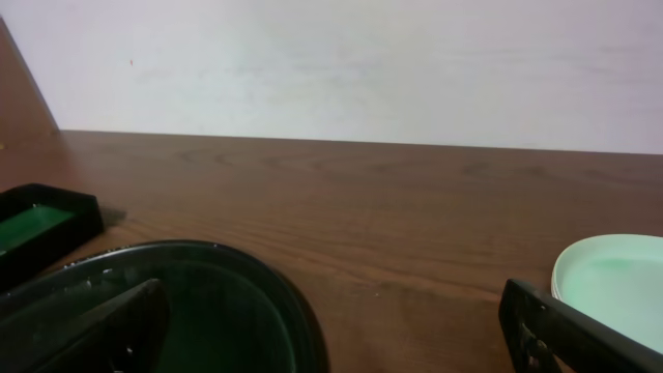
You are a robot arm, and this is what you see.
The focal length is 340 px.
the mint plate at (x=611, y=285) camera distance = 28.9 centimeters
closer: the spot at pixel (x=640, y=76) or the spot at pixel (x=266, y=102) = the spot at pixel (x=640, y=76)
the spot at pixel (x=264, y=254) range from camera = 38.3 centimeters
